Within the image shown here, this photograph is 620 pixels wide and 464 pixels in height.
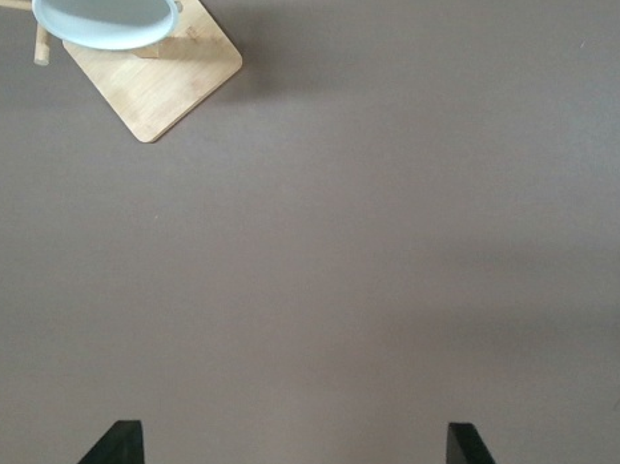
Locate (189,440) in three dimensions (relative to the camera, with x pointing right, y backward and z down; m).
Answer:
(-0.159, -0.674, 0.277)

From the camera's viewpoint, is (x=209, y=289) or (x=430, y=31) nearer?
(x=430, y=31)

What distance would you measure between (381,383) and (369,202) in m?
0.23

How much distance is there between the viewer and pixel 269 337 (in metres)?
0.65

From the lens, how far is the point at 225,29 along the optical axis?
62.3cm

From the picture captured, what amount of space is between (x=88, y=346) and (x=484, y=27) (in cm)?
62.9

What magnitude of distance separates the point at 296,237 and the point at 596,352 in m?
0.40

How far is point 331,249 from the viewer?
0.64 m

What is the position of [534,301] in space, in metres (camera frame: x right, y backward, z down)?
(0.275, -0.620, 0.085)

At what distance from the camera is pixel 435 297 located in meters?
0.63

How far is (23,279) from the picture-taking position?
67.3cm

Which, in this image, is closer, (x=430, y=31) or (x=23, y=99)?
(x=430, y=31)

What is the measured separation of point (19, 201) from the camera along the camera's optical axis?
66.4 centimetres

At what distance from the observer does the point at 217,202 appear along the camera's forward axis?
25.28 inches

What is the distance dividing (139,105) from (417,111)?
333 millimetres

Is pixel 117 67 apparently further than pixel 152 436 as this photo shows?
No

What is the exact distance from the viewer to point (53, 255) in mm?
666

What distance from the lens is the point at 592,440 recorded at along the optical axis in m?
0.63

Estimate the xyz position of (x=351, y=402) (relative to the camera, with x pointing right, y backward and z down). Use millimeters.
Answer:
(54, -650, 218)

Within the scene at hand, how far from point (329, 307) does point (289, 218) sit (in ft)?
0.40

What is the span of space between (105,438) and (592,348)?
636 millimetres
